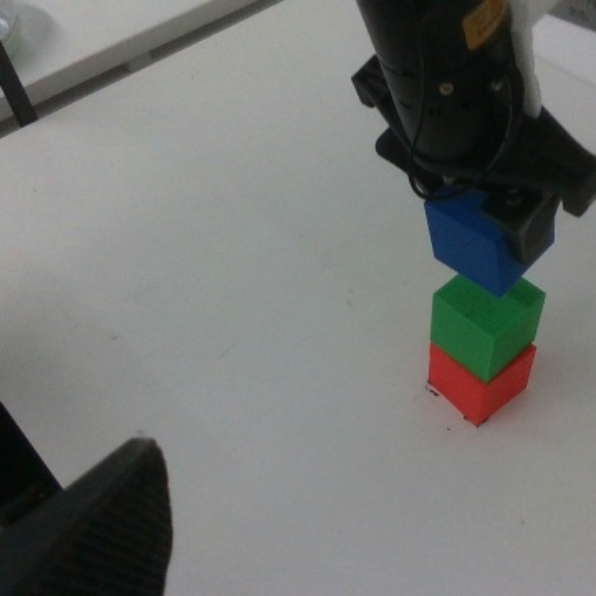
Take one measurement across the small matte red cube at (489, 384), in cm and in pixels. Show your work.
Real size ≈ 6.7 cm
Endpoints: (429, 383), (526, 385)
Size in the image = √((526 - 429)² + (385 - 383)²) = 97 px
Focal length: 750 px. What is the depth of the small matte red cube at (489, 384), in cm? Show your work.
Depth = focal length × real size / size in the image = 750 × 6.7 / 97 = 51.8 cm
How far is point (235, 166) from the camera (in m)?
0.688
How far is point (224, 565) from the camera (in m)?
0.469
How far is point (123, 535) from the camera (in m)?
0.096
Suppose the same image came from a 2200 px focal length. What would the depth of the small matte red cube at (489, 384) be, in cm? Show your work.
Depth = focal length × real size / size in the image = 2200 × 6.7 / 97 = 152.0 cm
